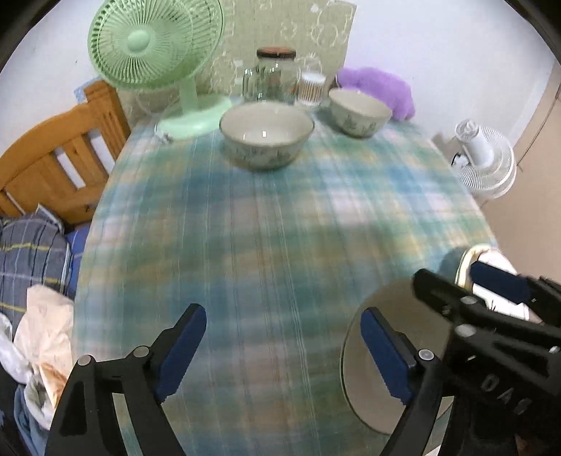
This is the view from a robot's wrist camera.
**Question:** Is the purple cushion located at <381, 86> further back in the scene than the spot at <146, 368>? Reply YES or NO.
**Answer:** YES.

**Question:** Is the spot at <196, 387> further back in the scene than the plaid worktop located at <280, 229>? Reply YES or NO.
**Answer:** NO.

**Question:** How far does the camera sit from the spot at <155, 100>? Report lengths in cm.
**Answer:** 41.8 cm.

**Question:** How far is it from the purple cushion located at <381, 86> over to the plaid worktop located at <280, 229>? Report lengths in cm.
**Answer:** 44.0 cm.

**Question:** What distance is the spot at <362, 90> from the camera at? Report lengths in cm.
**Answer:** 42.5 cm.

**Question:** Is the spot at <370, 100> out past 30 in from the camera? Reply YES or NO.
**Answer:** NO.

